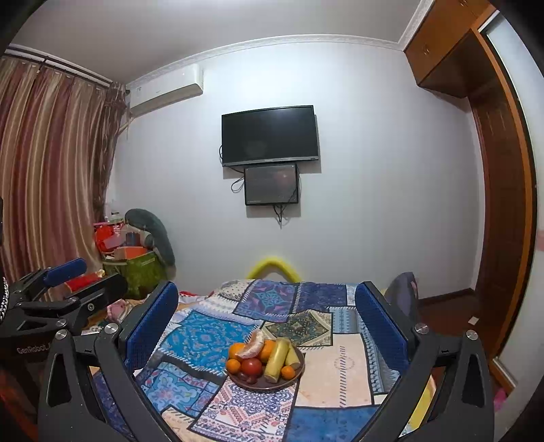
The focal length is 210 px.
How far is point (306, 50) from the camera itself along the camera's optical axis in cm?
136.3

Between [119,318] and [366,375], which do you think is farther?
[119,318]

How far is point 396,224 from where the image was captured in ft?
4.66

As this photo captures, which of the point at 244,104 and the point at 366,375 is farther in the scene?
the point at 244,104

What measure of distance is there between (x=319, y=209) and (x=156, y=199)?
142.9cm

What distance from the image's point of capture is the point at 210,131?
5.262 ft

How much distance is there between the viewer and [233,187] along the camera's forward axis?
1.62 metres

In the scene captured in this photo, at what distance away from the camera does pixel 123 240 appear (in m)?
1.46

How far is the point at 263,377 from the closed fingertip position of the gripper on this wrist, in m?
0.42

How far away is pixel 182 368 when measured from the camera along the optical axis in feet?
1.34

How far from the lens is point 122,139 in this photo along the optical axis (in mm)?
1783

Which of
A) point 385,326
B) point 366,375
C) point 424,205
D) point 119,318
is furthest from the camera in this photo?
point 424,205

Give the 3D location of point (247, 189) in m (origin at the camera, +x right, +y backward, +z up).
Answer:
(-0.134, -1.523, 0.262)

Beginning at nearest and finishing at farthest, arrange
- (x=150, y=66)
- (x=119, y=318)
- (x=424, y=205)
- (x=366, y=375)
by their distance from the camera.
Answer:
(x=366, y=375) < (x=119, y=318) < (x=424, y=205) < (x=150, y=66)

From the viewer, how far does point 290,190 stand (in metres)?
1.47

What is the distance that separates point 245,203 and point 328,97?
1.09 metres

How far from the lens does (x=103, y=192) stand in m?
1.68

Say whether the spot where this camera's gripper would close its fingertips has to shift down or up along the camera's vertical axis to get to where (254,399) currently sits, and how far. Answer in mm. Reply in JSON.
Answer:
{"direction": "down", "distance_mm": 331}

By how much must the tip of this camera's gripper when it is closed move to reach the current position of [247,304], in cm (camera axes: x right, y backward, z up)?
(-6.9, -63.0, -26.3)

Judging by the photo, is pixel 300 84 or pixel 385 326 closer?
pixel 385 326

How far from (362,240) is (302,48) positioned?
5.792ft

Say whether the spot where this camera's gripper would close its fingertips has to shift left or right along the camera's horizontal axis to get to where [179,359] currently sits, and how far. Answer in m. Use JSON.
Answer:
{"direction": "left", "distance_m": 0.230}

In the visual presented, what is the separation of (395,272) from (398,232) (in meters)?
0.33

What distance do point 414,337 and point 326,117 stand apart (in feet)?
5.50

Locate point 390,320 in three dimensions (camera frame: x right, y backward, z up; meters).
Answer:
(0.060, -0.081, -0.045)

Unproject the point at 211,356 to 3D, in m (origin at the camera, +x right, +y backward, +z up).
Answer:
(-0.145, -0.473, -0.352)

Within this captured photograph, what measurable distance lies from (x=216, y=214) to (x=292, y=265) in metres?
0.73
